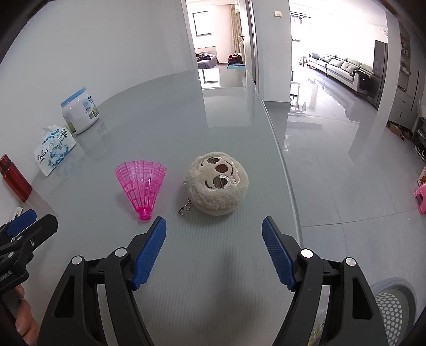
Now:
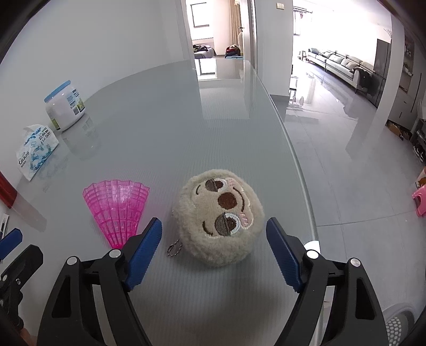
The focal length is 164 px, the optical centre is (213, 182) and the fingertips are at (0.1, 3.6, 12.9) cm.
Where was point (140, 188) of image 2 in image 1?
[160, 167]
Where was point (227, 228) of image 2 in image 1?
[221, 184]
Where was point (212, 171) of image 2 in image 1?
[212, 153]
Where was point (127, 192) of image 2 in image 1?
[150, 170]
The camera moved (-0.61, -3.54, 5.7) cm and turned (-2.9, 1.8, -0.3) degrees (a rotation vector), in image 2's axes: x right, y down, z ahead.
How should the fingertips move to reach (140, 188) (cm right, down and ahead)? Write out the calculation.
Match in image 1: (160, 167)
Lens distortion: small
With the camera's turn undone = (160, 167) rotated by (2.9, -1.8, 0.3) degrees = (154, 158)
Disparity in y = 158 - 188 = -30 px
Pixels from centre = 158 - 182 = -24 px
Depth = (focal length * move down - pixels from centre * move ahead) / disparity = (164 * (-3.54) - (-24) * 5.7) / (-30) = (-580.56 - (-136.8)) / (-30) = -443.76 / (-30) = 14.8 cm
Right of the camera ~ -7.1 cm
Down from the camera ~ 0.6 cm
Offset = (right, down, depth) - fingertips = (-7.1, 0.6, 14.8) - (0.1, 3.6, 12.9) = (-7.2, -3.0, 1.9) cm
Between the fingers? no
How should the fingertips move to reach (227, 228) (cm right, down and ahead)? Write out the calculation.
Match in image 1: (221, 184)
Lens distortion: small
With the camera's turn undone = (221, 184) rotated by (2.9, -1.8, 0.3) degrees = (216, 176)
Disparity in y = 176 - 228 = -52 px
Pixels from centre = 176 - 182 = -6 px
Depth = (focal length * move down - pixels from centre * move ahead) / disparity = (164 * (-3.54) - (-6) * 5.7) / (-52) = (-580.56 - (-34.2)) / (-52) = -546.36 / (-52) = 10.5 cm
Right of the camera ~ 1.0 cm
Down from the camera ~ 3.1 cm
Offset = (right, down, depth) - fingertips = (1.0, 3.1, 10.5) - (0.1, 3.6, 12.9) = (0.9, -0.5, -2.4) cm
Between the fingers? maybe
